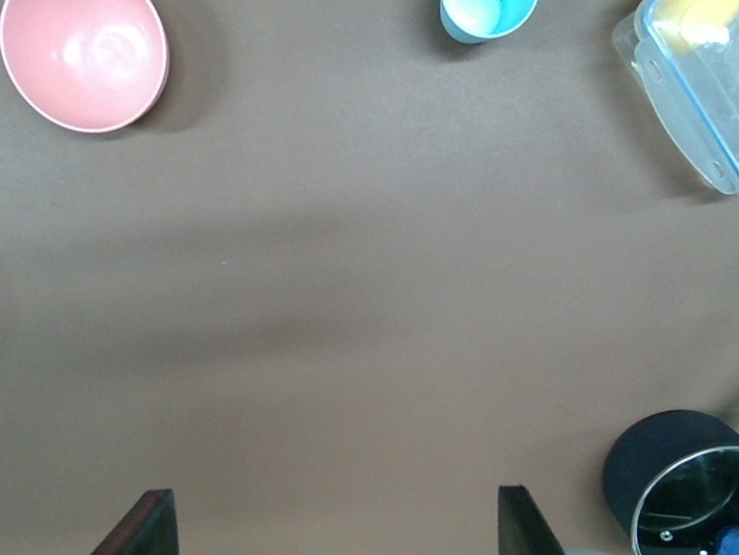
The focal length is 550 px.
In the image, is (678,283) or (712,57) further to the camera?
(678,283)

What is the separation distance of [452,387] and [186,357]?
0.281 m

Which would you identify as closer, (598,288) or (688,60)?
(688,60)

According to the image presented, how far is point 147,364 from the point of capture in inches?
22.59

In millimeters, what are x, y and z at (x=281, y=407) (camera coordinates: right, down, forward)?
(-94, 139, 582)

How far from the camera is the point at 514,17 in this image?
18.33 inches

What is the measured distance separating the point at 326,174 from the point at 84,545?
505mm

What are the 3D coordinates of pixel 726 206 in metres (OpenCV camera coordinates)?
(0.354, -0.071, 0.536)

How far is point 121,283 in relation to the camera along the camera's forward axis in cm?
55.6

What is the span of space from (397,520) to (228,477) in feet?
0.640

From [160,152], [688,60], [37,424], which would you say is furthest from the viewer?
[37,424]

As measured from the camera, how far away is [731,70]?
17.71 inches

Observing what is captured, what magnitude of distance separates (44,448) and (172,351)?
18.8cm

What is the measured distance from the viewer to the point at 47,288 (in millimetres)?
557

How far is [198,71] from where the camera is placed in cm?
51.4

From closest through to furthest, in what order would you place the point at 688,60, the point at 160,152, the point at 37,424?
1. the point at 688,60
2. the point at 160,152
3. the point at 37,424

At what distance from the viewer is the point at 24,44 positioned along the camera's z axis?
475 millimetres

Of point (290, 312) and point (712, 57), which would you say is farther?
point (290, 312)

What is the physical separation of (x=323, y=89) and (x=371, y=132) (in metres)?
0.059

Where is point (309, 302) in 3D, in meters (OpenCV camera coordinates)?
(-0.061, 0.026, 0.558)

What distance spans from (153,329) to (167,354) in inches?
1.20

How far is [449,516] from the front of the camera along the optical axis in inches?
23.98

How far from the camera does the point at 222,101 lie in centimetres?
51.9
